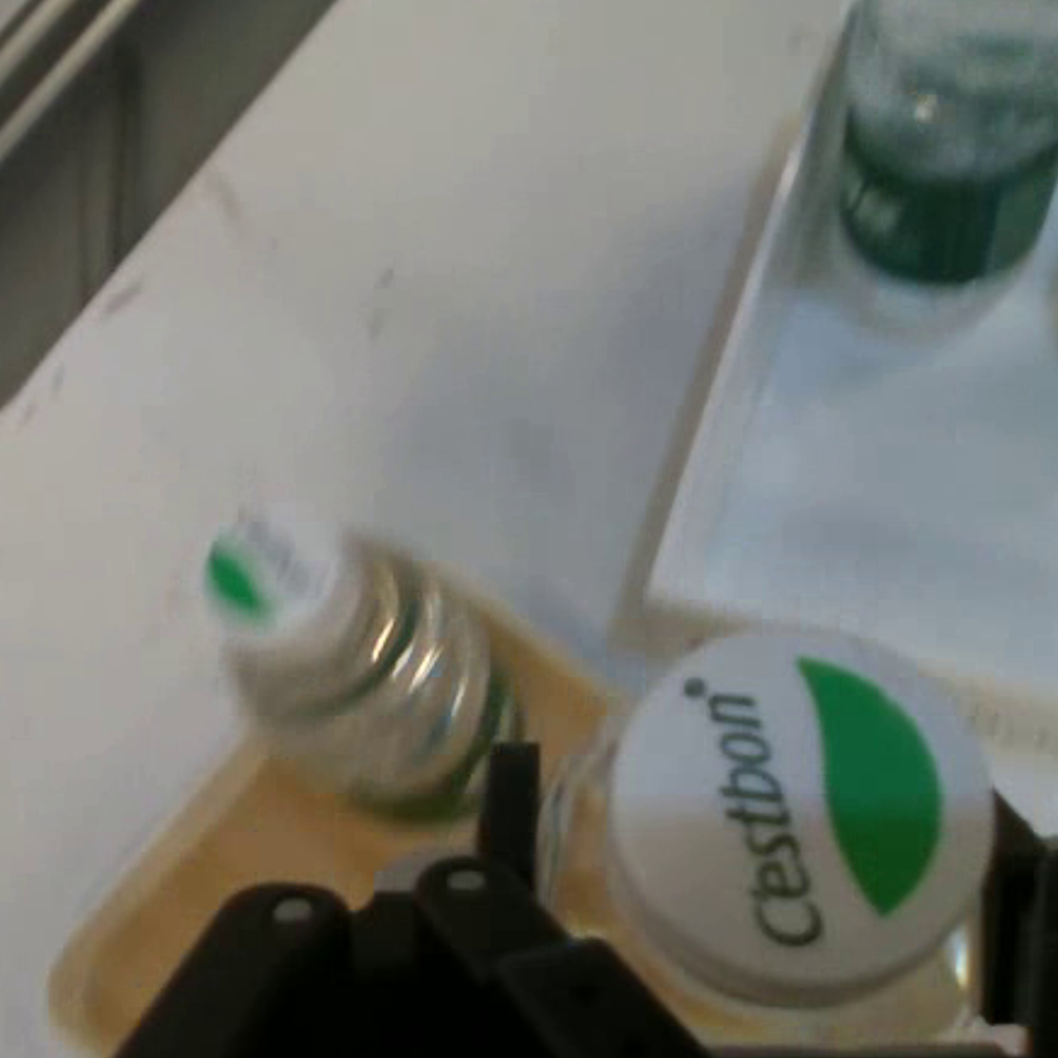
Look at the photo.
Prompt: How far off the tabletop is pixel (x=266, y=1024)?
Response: Its height is 332mm.

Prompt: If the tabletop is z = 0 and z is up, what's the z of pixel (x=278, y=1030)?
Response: It's 329mm up.

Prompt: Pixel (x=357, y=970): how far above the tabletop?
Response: Its height is 314mm.

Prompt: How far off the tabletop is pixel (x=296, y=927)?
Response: It's 321mm up.

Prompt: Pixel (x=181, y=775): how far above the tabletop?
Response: It's 0mm up.

